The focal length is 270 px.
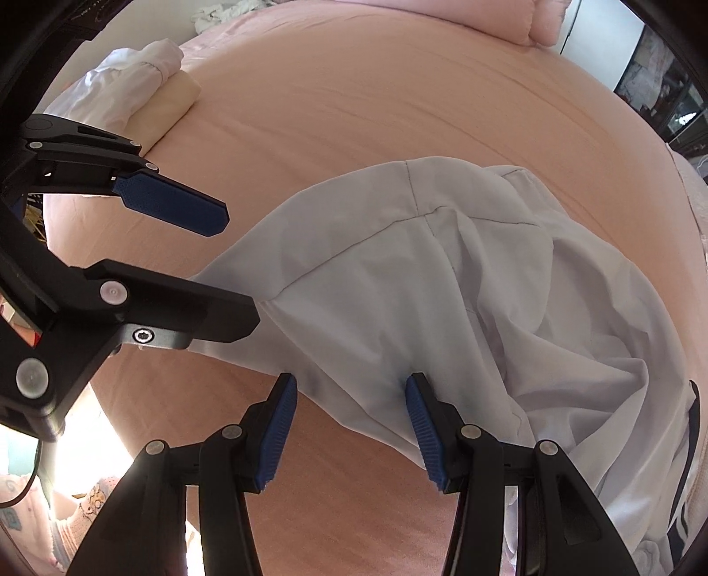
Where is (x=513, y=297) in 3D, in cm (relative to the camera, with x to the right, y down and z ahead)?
(8.3, -0.4, 12.7)

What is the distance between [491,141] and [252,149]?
210 millimetres

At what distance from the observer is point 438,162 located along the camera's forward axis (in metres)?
0.14

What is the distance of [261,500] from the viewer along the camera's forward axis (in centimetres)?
11.1

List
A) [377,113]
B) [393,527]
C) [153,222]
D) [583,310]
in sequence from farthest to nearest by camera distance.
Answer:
1. [377,113]
2. [153,222]
3. [583,310]
4. [393,527]

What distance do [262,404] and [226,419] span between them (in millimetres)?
54

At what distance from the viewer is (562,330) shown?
126 millimetres

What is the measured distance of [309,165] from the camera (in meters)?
0.18

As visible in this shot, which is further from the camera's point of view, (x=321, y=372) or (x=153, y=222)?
(x=153, y=222)

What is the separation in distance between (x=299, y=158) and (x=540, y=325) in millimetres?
196

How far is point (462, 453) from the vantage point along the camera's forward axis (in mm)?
70

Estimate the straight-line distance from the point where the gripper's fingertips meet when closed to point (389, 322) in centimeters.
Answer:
3.3

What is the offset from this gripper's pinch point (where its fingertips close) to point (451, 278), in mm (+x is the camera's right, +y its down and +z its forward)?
(47, -51, 2)

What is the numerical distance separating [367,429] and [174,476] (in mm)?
89

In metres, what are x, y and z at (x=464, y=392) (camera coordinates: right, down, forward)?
(0.052, 0.041, 0.119)

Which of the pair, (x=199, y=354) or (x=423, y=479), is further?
(x=199, y=354)

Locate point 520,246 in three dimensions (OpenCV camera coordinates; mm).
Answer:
(96, -35, 136)

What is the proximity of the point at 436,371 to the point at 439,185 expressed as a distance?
0.341 feet

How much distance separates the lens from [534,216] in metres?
0.14

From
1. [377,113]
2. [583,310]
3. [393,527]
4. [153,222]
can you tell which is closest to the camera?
[393,527]

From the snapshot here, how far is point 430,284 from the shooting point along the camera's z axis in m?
0.13

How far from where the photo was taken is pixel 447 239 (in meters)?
0.14

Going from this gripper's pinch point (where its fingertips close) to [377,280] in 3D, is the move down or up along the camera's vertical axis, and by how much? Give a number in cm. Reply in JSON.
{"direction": "up", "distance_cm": 4.9}

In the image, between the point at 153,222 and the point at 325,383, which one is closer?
the point at 325,383

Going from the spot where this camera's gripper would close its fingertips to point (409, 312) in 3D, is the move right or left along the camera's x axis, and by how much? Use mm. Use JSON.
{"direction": "right", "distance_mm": 25}

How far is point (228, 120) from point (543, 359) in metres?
0.33

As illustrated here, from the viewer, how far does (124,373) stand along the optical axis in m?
0.13
